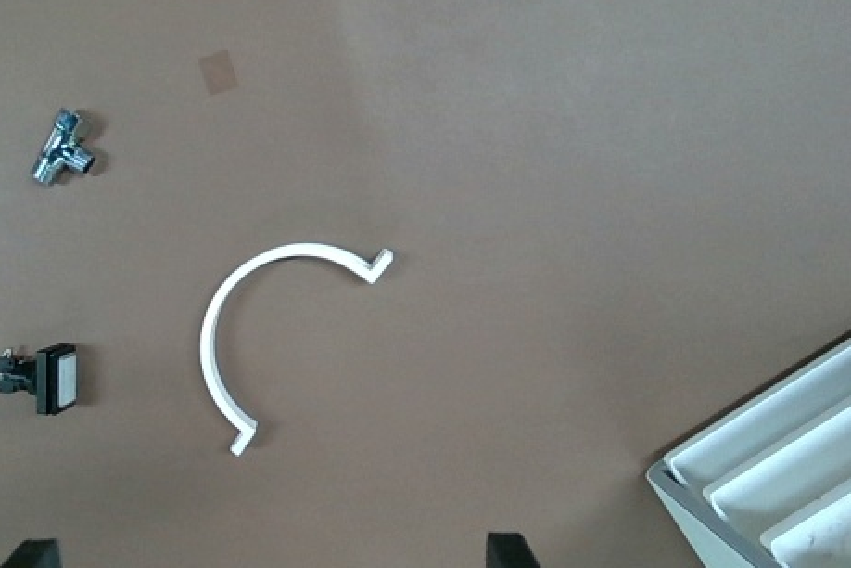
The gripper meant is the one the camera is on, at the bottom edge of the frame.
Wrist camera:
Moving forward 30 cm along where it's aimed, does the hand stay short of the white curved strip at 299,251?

yes

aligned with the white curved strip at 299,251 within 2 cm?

no

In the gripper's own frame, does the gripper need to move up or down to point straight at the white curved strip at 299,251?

up

